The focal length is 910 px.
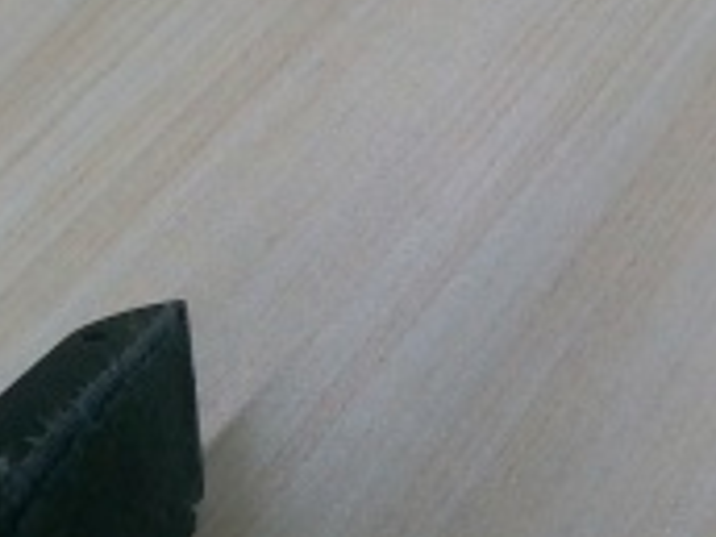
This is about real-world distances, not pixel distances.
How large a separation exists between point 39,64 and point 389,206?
59mm

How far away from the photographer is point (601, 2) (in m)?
0.138

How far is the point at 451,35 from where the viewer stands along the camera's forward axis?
0.450ft

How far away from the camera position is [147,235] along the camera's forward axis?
125mm

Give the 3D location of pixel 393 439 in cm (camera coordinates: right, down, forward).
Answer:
(0.4, 2.0, 10.7)

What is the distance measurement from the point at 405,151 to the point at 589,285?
0.032m

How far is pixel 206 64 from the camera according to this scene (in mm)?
139

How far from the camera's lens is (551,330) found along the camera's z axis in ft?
0.365

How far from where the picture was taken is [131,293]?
120 millimetres

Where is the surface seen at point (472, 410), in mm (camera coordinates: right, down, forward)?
(14, 17, 107)

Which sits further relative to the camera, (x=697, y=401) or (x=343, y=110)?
(x=343, y=110)

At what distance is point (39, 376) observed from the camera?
7.6 cm

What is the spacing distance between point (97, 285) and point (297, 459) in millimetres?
36

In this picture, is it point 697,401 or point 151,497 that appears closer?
point 151,497

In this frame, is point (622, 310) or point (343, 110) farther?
point (343, 110)

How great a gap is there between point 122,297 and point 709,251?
7.6 cm

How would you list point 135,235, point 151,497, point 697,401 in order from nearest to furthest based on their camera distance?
point 151,497 < point 697,401 < point 135,235

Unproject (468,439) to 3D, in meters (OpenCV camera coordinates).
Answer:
(0.013, 0.020, 0.106)

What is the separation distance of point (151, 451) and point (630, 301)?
6.2cm

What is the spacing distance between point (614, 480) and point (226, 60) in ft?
0.271

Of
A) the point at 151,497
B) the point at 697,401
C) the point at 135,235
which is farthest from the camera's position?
the point at 135,235

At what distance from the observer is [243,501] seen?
0.105m

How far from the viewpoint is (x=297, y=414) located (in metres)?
0.110
